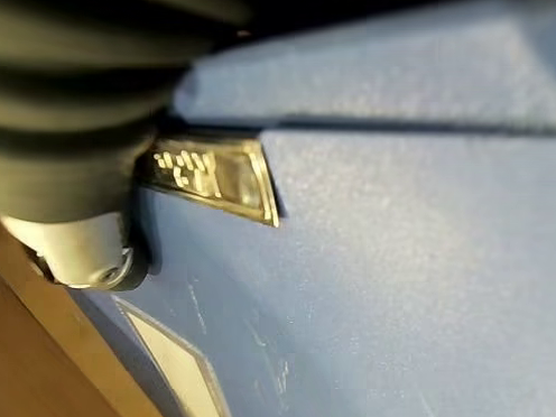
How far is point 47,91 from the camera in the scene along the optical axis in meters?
0.069

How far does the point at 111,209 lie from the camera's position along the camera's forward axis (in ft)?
0.324

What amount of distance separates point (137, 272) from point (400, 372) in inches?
3.38

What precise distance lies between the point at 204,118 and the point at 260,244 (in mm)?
29

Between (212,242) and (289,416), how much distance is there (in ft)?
0.202

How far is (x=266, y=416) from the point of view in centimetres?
12.2

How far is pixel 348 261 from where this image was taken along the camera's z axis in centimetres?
6.7

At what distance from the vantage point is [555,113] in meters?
0.038

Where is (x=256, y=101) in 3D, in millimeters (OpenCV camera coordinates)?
(-4, -19, 62)

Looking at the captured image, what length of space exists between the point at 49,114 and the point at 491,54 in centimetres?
7.7

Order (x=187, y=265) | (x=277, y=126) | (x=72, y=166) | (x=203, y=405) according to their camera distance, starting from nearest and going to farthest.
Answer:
(x=277, y=126), (x=72, y=166), (x=187, y=265), (x=203, y=405)

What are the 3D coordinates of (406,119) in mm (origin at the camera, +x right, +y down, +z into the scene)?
(18, -12, 49)

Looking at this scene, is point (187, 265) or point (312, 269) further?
point (187, 265)

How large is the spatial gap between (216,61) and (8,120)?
44mm

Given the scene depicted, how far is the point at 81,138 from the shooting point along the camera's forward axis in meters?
0.078

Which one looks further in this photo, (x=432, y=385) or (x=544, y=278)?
(x=432, y=385)

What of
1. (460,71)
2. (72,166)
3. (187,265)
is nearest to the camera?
(460,71)

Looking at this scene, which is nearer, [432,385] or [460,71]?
[460,71]

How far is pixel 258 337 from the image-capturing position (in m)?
0.097

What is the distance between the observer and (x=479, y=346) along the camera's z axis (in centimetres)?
5.7

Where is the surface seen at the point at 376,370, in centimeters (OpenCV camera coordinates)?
(2.1, 3.4, 7.6)

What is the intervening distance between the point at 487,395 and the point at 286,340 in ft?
0.143

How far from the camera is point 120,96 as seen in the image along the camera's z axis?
0.072 m
